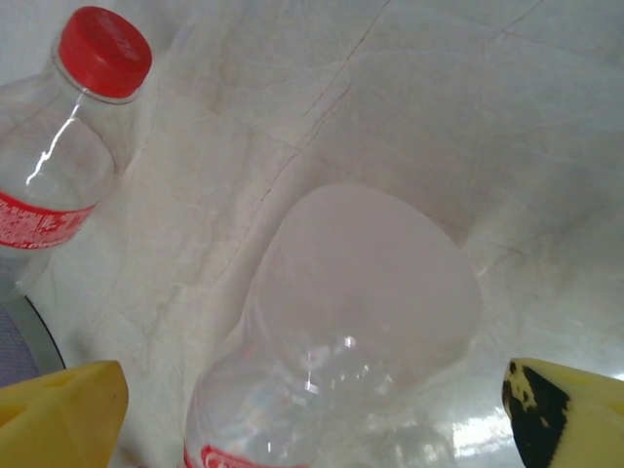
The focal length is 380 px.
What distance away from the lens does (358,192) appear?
14.0cm

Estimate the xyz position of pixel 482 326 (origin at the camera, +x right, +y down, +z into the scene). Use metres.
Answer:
(0.059, 0.030, 0.128)

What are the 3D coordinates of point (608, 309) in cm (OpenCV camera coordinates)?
(8.6, 2.1, 10.8)

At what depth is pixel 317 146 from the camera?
14.5 cm

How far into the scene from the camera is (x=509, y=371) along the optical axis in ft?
0.30

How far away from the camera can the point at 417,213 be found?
0.13 m

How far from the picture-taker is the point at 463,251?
126 mm

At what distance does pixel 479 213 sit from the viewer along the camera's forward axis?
0.12 m

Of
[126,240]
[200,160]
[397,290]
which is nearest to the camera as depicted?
[397,290]

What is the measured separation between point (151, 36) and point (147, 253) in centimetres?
11.2

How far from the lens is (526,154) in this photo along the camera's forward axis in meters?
0.11

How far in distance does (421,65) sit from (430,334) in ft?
0.29

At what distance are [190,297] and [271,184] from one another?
0.282 ft

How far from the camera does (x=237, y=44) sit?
6.00 inches

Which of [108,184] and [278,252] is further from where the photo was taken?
[108,184]

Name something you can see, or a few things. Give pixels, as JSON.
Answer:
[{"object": "clear red-labelled bottle", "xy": [360, 292]}]

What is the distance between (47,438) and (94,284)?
214 mm

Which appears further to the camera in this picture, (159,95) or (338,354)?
(159,95)
